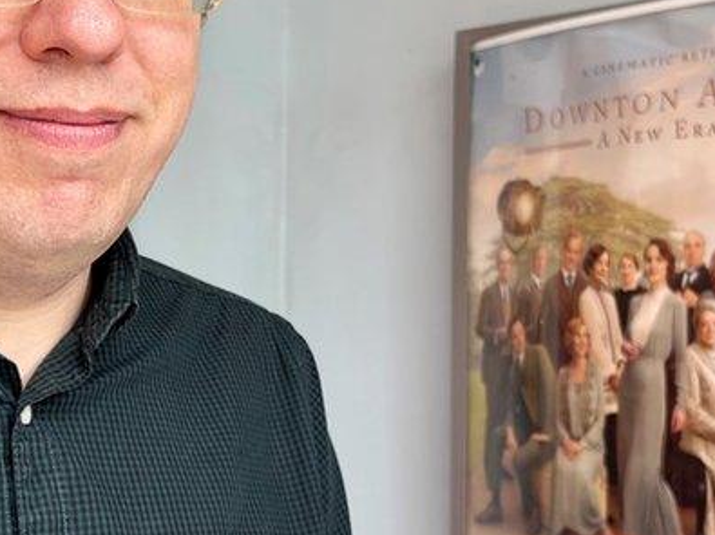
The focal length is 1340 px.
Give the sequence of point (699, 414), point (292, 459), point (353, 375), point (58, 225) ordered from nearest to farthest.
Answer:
point (58, 225) → point (292, 459) → point (699, 414) → point (353, 375)

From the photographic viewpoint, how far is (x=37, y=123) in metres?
0.74

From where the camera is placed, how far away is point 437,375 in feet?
5.68

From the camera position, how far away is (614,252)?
147cm

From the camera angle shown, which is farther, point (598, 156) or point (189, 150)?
point (189, 150)

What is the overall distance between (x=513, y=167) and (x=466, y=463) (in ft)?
1.18

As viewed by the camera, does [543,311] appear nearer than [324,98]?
Yes

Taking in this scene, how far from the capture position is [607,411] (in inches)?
57.9

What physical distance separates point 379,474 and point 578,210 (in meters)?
0.49

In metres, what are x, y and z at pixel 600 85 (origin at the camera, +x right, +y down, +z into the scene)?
(0.27, -0.20, 1.48)

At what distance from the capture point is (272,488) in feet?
3.23

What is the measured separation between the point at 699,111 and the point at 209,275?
774 millimetres

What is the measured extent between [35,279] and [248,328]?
0.29 m

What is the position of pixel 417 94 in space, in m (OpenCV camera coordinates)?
(0.08, -0.23, 1.77)

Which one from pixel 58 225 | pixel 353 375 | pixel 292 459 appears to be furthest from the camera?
pixel 353 375

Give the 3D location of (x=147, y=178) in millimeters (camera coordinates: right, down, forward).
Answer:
(-127, -54, 806)

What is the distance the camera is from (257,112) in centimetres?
193

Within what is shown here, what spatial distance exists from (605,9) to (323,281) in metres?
0.61

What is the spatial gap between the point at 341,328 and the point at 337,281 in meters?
0.07

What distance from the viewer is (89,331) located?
0.86m

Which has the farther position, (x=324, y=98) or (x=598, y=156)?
(x=324, y=98)

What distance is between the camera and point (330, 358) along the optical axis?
1.87 m

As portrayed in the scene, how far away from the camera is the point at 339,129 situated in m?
1.87
